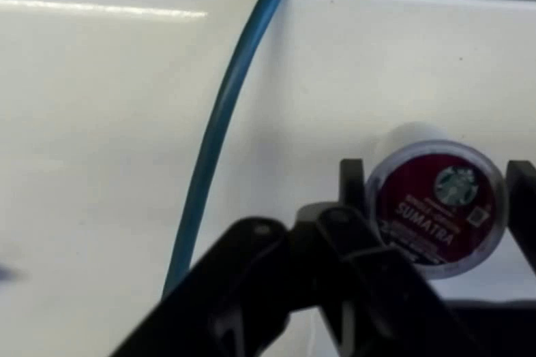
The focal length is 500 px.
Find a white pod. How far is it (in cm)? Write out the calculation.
Location: (439, 206)
Opposite edges: (386, 157), (494, 250)
Size in the image = √((494 - 386)² + (250 - 157)²) = 143 px
Real size ≈ 4.8 cm
Depth = focal length · real size / size in the image = 500 · 4.8 / 143 = 16.8 cm
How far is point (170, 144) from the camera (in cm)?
25.2
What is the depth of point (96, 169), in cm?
26.0
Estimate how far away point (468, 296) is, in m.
0.280
